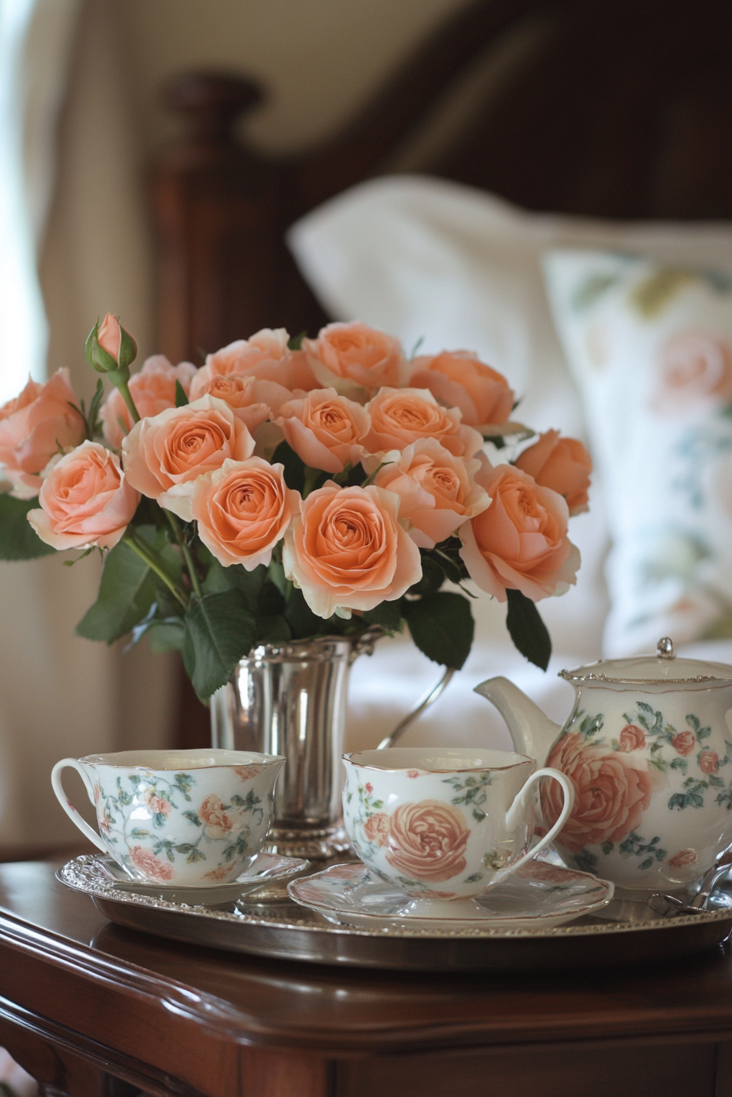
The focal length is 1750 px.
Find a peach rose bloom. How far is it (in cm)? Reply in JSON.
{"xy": [519, 538], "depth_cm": 86.5}
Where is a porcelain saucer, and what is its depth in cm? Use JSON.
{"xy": [494, 908], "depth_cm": 82.6}
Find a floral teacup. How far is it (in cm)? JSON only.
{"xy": [444, 819], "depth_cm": 79.2}
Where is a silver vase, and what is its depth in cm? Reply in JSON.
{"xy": [296, 732], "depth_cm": 94.9}
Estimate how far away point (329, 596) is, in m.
0.824
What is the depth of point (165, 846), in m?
0.822
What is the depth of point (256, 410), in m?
0.871
